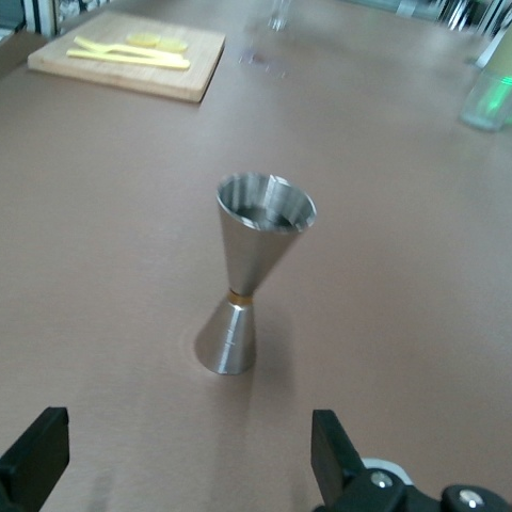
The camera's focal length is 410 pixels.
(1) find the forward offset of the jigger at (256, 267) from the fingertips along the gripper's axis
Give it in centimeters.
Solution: approximately 4.0 centimeters
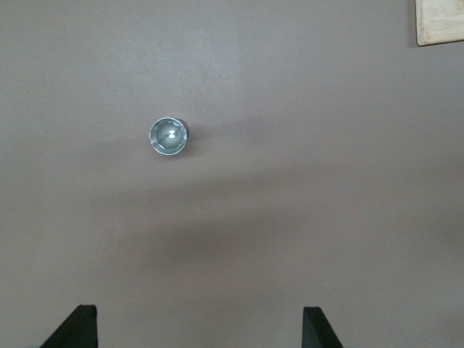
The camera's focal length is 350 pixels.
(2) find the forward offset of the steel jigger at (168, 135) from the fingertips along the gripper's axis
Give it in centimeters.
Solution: approximately 37.5 centimeters
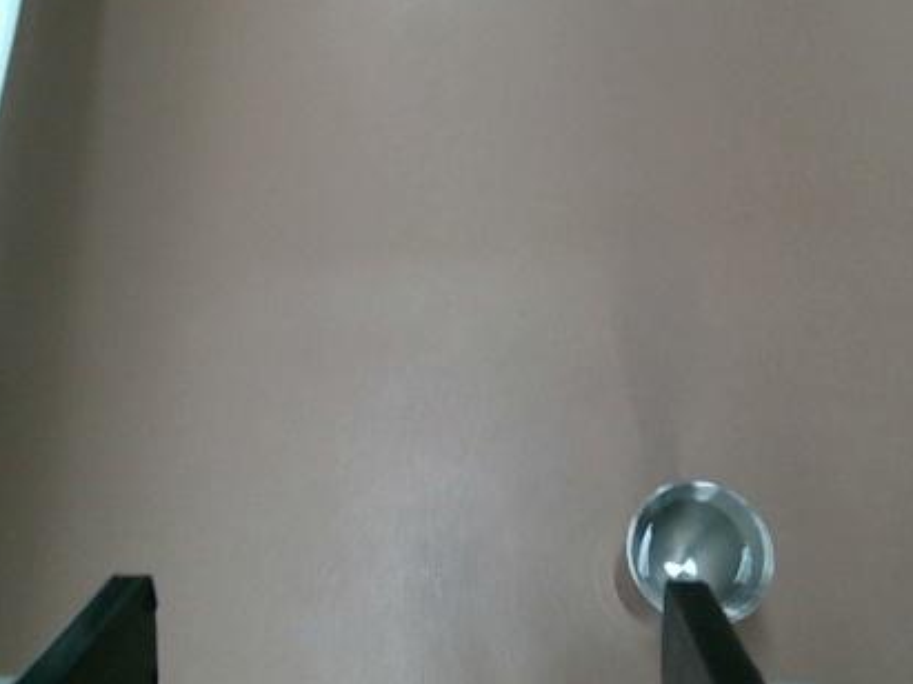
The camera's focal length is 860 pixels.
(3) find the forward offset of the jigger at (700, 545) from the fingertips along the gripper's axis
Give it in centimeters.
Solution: approximately 22.0 centimeters
